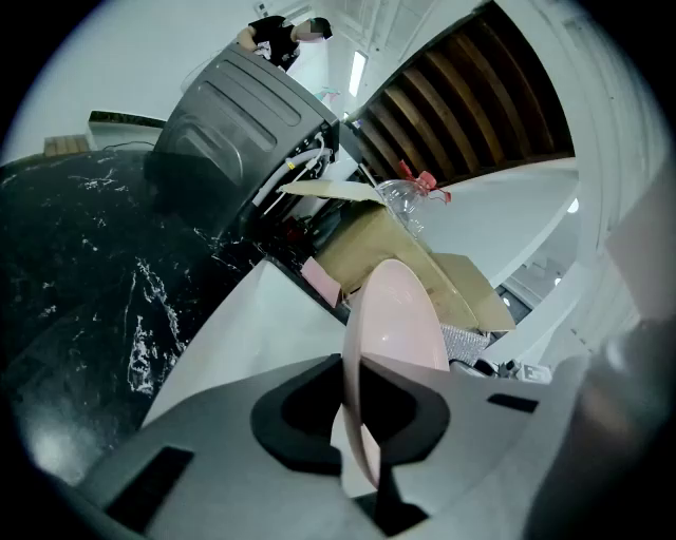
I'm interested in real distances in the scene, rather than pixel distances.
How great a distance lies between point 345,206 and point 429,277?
3.966 ft

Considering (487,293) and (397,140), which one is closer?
(487,293)

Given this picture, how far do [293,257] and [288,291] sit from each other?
0.240 ft

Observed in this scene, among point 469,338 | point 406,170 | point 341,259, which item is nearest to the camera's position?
point 469,338

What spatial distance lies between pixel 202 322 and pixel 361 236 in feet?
1.16

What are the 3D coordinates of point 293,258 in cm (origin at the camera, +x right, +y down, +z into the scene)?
(-10.0, -3.0, 32.9)

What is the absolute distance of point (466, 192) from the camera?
1371 mm

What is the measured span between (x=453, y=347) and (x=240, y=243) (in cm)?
38.7

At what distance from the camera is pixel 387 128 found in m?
1.37

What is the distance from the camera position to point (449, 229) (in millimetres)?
1227

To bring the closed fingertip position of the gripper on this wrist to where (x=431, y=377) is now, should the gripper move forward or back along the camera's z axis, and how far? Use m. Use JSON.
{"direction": "back", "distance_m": 0.047}

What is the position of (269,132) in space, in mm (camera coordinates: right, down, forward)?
(-201, -400, 344)

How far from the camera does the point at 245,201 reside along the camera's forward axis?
0.31 meters

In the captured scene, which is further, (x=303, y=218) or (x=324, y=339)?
(x=303, y=218)

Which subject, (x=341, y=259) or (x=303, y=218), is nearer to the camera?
(x=341, y=259)

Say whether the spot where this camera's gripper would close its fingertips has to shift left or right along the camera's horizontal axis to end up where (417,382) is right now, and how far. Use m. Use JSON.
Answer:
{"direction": "right", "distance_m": 0.027}

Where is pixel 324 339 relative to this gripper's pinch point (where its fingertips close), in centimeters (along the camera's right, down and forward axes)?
(-4.6, 10.6, 25.8)

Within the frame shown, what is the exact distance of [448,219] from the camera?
1.32m

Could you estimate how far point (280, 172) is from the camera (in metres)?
0.41

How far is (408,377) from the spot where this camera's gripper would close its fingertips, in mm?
50

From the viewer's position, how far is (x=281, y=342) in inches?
13.18

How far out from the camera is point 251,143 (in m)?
0.35

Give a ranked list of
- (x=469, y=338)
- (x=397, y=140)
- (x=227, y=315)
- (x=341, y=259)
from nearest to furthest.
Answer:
(x=227, y=315)
(x=469, y=338)
(x=341, y=259)
(x=397, y=140)

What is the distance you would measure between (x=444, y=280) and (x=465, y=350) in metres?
0.23

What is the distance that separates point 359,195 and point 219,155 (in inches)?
18.19

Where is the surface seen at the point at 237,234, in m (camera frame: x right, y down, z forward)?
(-0.165, -0.062, 0.225)

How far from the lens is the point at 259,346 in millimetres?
295
